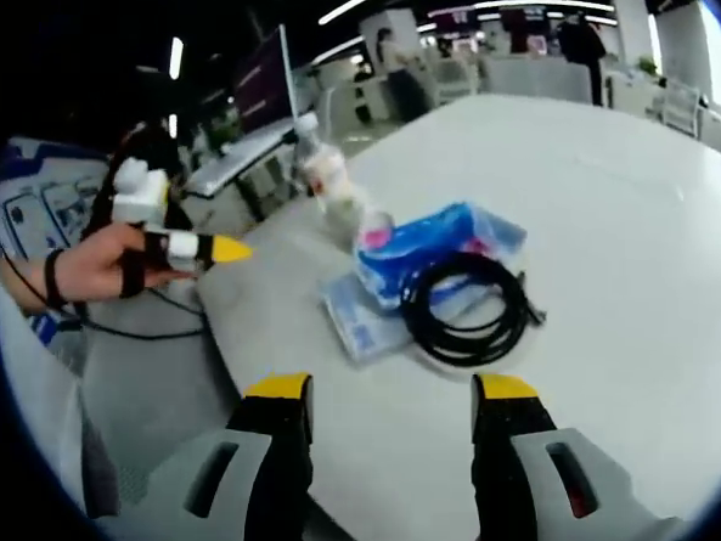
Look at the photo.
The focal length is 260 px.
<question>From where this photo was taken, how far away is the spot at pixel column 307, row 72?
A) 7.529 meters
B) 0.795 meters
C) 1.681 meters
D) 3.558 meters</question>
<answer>D) 3.558 meters</answer>
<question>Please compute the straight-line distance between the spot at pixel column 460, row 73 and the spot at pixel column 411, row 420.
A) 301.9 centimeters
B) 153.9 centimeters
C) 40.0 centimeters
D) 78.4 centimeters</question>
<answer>A) 301.9 centimeters</answer>
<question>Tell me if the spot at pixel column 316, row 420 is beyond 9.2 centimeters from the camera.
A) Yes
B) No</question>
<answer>A) Yes</answer>
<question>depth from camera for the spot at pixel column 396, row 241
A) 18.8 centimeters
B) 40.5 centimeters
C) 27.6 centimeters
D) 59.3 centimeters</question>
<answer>C) 27.6 centimeters</answer>
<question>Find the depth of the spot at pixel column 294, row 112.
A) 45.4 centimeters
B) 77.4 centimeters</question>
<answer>A) 45.4 centimeters</answer>
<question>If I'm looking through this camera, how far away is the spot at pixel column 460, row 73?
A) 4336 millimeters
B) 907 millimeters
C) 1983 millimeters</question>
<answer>C) 1983 millimeters</answer>
